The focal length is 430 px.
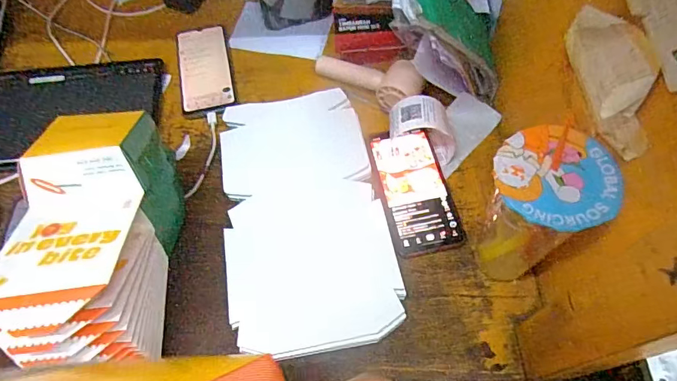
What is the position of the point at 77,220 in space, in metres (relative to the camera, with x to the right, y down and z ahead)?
(-0.234, 0.027, 0.390)

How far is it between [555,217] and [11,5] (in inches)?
31.70

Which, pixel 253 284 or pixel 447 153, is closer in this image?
pixel 253 284

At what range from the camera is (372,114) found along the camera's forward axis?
22.50 inches

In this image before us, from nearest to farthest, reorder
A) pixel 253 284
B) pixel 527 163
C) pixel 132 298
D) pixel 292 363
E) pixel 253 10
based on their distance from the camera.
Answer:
pixel 527 163 < pixel 132 298 < pixel 292 363 < pixel 253 284 < pixel 253 10

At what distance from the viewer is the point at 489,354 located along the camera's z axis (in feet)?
1.421

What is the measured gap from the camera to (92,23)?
693mm

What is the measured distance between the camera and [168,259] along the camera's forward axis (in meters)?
0.471

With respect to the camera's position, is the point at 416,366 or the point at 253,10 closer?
the point at 416,366

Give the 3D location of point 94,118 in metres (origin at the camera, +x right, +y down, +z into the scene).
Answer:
(-0.228, -0.067, 0.406)

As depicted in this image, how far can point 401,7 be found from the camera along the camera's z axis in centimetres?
47.2

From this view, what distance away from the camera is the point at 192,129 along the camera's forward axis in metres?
0.586

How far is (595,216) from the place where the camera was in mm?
308

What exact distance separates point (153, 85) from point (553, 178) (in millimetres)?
533

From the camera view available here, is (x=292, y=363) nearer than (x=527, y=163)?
No

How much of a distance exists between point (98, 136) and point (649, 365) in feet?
1.899

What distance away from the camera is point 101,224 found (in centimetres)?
38.2

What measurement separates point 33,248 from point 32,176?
76mm

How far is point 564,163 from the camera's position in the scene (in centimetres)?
33.1

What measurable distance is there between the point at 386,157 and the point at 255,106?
196mm

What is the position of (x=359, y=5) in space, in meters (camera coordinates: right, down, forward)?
(0.029, -0.255, 0.598)

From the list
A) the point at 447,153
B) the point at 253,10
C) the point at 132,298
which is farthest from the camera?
the point at 253,10

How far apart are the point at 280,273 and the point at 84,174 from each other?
0.215 meters
